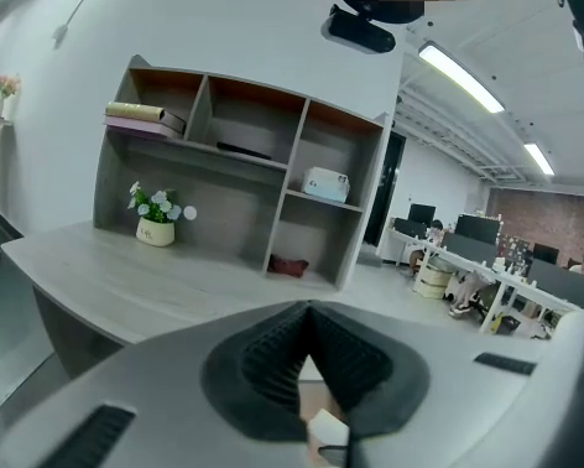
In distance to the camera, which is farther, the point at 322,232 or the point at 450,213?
the point at 450,213

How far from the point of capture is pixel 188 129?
54.8cm

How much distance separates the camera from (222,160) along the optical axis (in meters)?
0.723

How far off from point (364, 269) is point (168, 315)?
12.378 ft

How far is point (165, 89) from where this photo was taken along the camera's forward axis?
606 mm

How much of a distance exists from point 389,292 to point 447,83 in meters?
3.755

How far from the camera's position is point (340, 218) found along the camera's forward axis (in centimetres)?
82.5

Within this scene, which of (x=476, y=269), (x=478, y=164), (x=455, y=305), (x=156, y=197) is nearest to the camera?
(x=156, y=197)

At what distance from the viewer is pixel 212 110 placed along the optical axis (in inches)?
25.50

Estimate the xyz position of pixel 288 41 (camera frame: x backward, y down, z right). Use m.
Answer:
(-0.595, -0.878, -0.035)

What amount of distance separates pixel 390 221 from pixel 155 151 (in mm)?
4774

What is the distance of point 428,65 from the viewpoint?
5.511 feet

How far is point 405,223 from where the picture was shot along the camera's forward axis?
3865 mm

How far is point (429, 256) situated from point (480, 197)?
4.032 m

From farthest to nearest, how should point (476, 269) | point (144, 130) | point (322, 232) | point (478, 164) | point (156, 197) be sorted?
point (478, 164)
point (476, 269)
point (322, 232)
point (156, 197)
point (144, 130)

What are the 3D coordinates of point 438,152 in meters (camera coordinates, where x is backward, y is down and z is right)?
(-3.902, -2.163, 4.022)

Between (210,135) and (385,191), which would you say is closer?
(210,135)

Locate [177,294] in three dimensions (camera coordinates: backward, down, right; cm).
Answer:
(-47.7, 17.2, -31.9)

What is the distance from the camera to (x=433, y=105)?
8.337 feet

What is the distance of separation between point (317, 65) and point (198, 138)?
2.037ft

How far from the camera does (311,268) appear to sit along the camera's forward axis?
87.5 centimetres

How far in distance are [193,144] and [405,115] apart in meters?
4.735

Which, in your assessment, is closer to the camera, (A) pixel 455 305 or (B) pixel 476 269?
(B) pixel 476 269
